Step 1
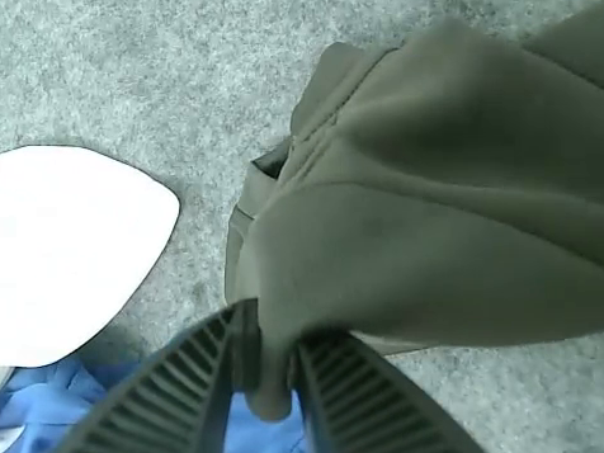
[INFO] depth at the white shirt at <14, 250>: 10.3 in
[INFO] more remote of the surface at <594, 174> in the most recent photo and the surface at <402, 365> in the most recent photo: the surface at <402, 365> in the most recent photo
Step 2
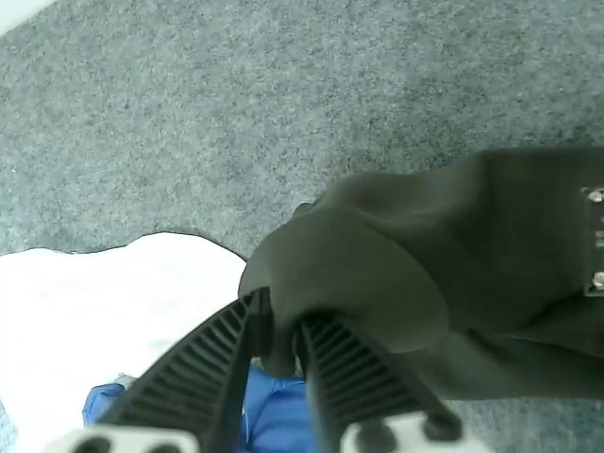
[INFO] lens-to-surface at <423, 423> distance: 3.0 in
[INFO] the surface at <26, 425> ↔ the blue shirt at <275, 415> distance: 7.5 in
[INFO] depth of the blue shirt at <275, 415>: 10.4 in
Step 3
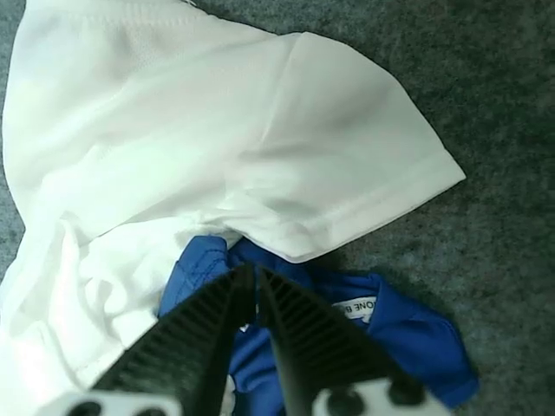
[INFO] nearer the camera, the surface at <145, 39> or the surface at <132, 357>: the surface at <132, 357>
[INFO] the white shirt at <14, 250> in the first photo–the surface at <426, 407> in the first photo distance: 8.9 in
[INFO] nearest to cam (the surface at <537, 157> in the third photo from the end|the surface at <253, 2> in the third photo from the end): the surface at <537, 157> in the third photo from the end
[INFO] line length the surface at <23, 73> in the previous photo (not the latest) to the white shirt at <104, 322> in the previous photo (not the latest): 9.4 in
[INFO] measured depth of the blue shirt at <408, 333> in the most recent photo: 7.9 in
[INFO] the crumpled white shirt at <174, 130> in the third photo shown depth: 7.1 in
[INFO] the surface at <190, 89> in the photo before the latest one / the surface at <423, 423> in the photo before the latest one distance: 12.0 in
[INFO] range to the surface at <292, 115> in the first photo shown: 9.4 in
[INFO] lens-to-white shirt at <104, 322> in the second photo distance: 12.0 in
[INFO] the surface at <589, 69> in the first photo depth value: 7.3 in
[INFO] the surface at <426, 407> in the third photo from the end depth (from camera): 3.7 in
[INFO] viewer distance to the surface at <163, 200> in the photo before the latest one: 12.6 in
